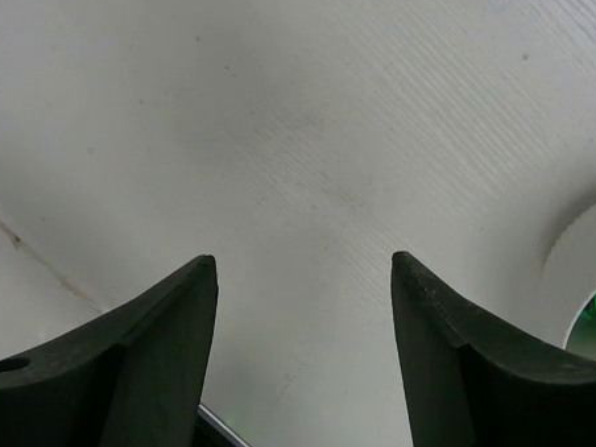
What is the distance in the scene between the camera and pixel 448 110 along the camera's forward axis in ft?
1.03

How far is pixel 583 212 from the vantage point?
303 mm

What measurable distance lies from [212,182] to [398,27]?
167 millimetres

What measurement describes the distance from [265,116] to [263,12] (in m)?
0.07

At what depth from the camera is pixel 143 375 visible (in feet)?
0.30

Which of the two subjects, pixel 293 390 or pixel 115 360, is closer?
pixel 115 360

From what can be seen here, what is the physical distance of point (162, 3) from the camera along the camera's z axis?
13.15 inches

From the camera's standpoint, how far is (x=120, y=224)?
1.351 feet

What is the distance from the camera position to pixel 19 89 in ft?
1.27

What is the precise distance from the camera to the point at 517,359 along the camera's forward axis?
0.07 metres

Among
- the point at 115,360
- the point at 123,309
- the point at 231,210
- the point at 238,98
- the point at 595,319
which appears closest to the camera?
the point at 115,360

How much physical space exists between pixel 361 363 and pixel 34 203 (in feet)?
0.95

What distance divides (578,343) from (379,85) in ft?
0.62

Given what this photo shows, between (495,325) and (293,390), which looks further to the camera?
(293,390)

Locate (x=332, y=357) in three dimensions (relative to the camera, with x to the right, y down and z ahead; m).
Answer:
(0.027, 0.104, 0.411)

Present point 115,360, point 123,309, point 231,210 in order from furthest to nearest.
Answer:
1. point 231,210
2. point 123,309
3. point 115,360

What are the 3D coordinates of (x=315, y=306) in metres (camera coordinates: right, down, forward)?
(0.014, 0.062, 0.396)

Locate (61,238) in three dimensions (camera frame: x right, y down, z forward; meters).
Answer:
(-0.192, 0.011, 0.432)

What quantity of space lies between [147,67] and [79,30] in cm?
5.4

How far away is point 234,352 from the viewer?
1.424 ft

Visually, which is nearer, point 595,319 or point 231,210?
point 595,319

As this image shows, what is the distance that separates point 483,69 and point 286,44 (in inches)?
4.78

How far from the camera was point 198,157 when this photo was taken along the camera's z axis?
37.1cm
